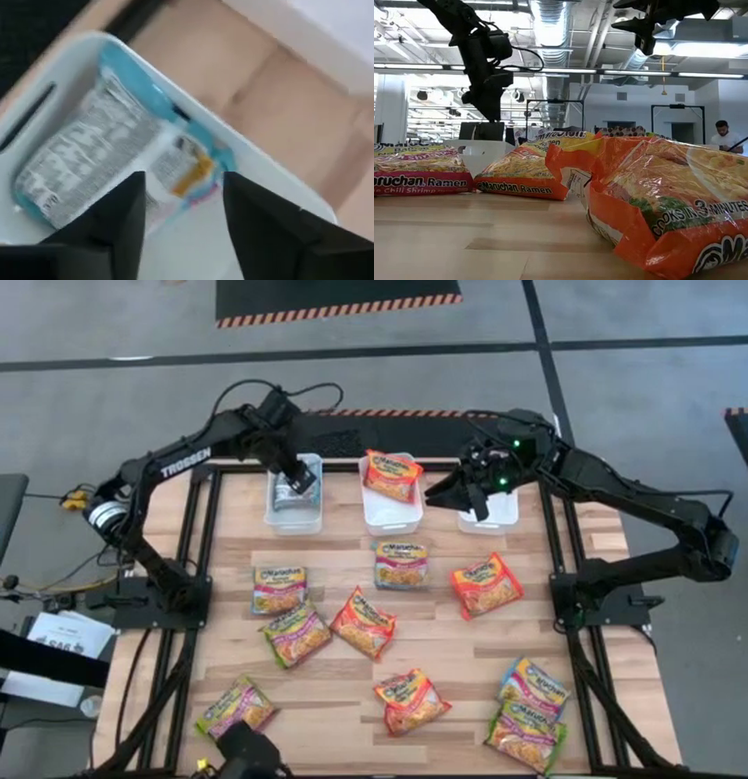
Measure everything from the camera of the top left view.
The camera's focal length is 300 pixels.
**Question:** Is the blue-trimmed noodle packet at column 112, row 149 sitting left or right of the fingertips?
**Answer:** left

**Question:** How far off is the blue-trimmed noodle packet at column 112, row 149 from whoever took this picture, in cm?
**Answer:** 18.8

